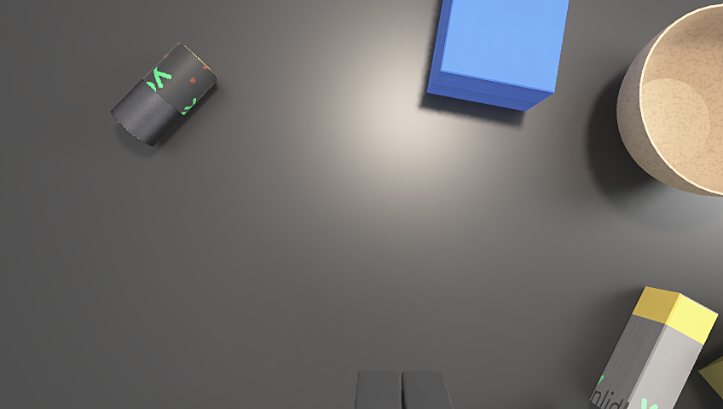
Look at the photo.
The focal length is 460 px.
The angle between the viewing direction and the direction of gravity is 4°.
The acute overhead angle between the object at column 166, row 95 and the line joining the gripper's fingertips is 48°.
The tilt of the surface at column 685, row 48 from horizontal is 57°.
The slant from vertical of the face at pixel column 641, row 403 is 90°.
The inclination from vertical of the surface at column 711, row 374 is 0°.
